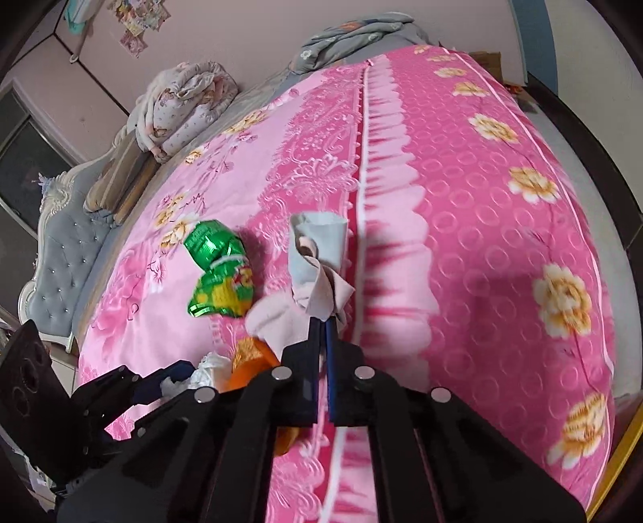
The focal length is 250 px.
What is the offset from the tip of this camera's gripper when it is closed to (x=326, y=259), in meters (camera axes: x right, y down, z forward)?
(0.000, -0.037, 0.001)

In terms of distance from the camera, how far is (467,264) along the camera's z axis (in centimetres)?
12.7

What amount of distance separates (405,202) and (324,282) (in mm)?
93

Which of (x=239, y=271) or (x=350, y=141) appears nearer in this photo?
(x=239, y=271)

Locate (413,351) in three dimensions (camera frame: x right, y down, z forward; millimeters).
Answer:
(48, 48, 118)

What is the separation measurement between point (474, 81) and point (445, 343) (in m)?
0.334

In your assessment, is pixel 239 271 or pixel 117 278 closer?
pixel 239 271

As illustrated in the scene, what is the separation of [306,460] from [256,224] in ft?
0.697

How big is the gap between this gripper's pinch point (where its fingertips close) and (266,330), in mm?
33

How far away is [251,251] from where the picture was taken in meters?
0.226

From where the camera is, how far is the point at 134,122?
1.261 meters

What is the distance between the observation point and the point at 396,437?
1.97 inches

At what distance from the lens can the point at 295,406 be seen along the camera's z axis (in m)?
0.069

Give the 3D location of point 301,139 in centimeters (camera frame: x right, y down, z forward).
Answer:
(-2.9, -16.3, 30.2)

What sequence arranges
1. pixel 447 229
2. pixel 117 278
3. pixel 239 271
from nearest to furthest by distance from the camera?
pixel 447 229 → pixel 239 271 → pixel 117 278

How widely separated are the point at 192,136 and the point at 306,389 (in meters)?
1.507

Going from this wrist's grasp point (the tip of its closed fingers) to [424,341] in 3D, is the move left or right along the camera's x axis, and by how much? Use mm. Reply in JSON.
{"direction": "right", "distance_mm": 52}

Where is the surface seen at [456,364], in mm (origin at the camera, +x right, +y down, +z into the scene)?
(67, 52, 104)

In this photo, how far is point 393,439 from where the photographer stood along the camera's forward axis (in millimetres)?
50

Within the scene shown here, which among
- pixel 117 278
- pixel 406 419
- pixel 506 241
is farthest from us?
pixel 117 278

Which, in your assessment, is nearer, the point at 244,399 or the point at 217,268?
the point at 244,399

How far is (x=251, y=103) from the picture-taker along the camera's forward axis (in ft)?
2.938

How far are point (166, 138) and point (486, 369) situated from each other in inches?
65.44

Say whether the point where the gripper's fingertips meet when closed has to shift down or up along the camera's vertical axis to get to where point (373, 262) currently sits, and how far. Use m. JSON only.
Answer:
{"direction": "up", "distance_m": 0.036}

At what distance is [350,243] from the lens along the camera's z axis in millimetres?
175

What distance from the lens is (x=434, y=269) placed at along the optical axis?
13.6 cm

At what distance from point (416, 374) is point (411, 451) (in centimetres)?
7.1
